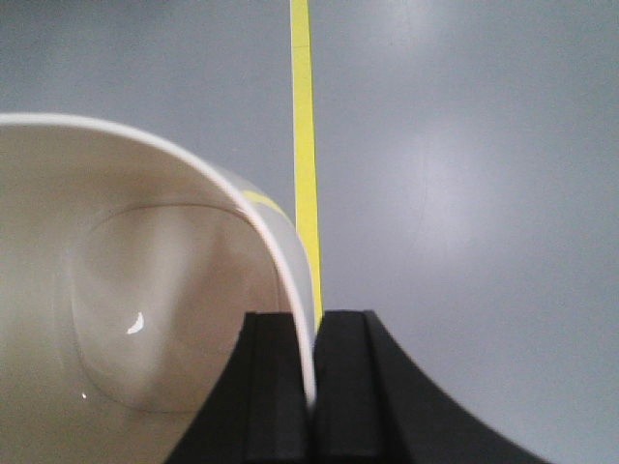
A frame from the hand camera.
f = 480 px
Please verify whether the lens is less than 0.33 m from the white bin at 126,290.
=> Yes.
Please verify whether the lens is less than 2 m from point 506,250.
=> Yes.
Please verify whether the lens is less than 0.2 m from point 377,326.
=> Yes.
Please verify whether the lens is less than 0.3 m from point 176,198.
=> Yes.
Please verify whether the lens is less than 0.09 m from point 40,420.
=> No.
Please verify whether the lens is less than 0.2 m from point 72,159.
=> Yes.
